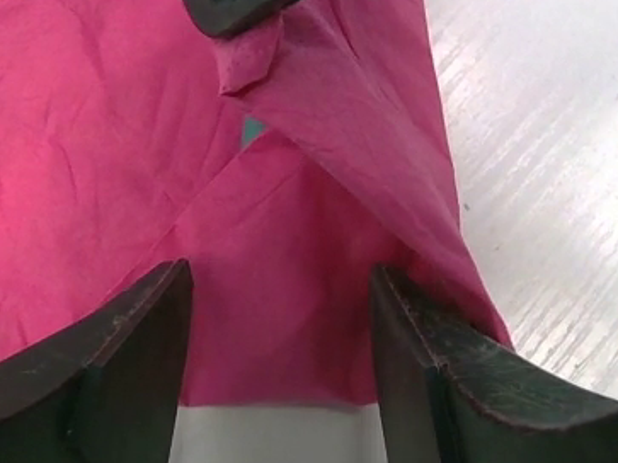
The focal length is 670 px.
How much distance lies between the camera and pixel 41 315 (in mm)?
167

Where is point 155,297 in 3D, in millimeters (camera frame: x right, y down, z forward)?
(-27, 12, 119)

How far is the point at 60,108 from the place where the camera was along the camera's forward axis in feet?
0.585

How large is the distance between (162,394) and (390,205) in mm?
62

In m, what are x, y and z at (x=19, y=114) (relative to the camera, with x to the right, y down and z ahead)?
(-0.079, -0.032, 0.178)

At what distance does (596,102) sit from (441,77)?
44 millimetres

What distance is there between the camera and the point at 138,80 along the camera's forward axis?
0.180 m

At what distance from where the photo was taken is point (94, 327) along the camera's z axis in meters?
0.104

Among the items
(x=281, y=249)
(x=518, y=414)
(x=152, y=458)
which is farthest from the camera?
(x=281, y=249)

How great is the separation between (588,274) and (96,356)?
0.436 ft

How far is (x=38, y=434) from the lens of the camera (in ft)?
0.221

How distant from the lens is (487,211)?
0.179m

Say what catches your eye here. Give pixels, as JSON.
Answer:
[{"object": "utensil", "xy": [251, 133]}]

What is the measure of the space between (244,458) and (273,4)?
0.371 ft

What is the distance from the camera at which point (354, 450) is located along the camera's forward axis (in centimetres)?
16.5

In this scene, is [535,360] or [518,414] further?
[535,360]

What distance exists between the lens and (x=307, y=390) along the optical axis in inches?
6.43

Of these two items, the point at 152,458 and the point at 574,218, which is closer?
the point at 152,458
